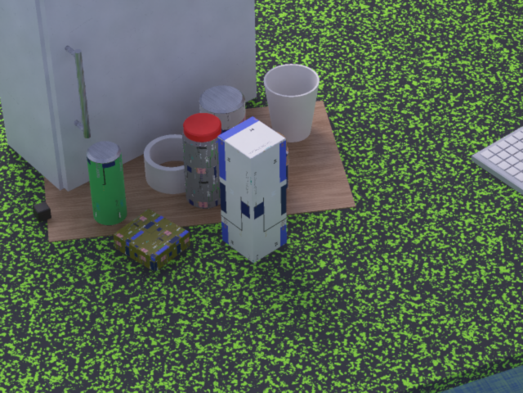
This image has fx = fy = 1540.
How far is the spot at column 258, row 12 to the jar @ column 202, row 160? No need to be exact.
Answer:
2 ft.
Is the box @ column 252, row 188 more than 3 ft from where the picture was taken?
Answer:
Yes.
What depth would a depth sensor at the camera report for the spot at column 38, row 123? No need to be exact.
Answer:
8 ft.
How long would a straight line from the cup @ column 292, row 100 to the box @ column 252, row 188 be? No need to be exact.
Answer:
1 ft.
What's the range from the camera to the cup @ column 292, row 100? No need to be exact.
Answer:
8 ft.
